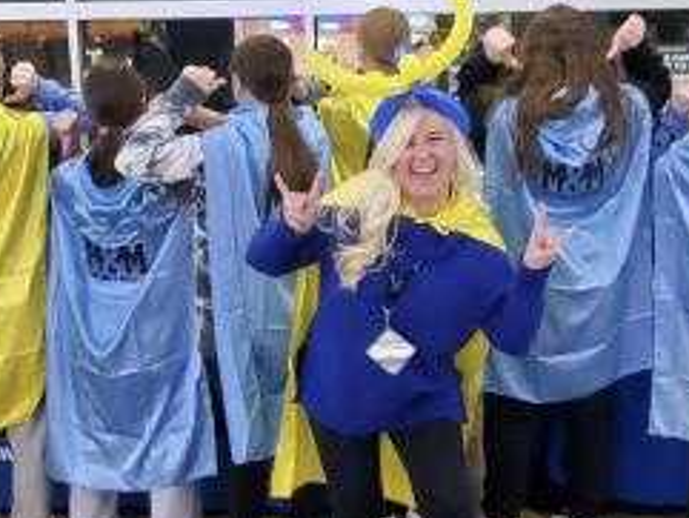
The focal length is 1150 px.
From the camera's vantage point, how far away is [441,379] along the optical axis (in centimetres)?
234

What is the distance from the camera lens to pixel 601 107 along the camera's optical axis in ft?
9.32

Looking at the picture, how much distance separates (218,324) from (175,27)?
3136 millimetres

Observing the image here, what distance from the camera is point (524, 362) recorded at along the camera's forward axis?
2940 mm

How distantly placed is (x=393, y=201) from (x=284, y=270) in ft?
0.91

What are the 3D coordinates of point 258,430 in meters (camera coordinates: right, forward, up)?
(-0.21, 2.77, -0.41)

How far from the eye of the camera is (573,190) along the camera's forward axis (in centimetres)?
292

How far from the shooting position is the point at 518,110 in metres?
2.88

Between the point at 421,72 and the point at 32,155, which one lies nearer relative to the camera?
the point at 421,72

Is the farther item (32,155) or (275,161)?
(32,155)

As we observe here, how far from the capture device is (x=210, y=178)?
2699 millimetres

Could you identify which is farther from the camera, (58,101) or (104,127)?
(58,101)

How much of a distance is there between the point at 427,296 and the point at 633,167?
932 mm

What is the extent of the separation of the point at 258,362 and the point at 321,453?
1.26ft

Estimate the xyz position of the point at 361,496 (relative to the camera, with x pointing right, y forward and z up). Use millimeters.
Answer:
(38, 2461, -511)

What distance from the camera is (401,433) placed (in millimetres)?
2367

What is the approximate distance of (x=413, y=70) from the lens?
2.44 m

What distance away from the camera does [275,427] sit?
2793 mm

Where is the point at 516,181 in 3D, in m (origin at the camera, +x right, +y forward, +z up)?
(0.44, 2.95, 0.20)

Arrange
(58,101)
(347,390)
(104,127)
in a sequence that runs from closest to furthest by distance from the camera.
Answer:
1. (347,390)
2. (104,127)
3. (58,101)

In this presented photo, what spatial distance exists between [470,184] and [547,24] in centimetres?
67

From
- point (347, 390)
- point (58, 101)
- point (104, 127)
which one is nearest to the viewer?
point (347, 390)

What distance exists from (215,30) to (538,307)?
142 inches
